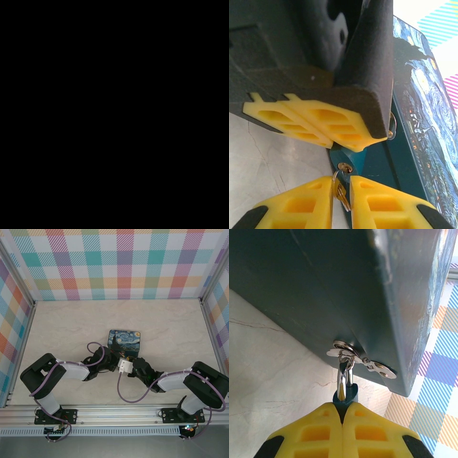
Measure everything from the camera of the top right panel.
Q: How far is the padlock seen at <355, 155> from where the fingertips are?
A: 1.7 cm
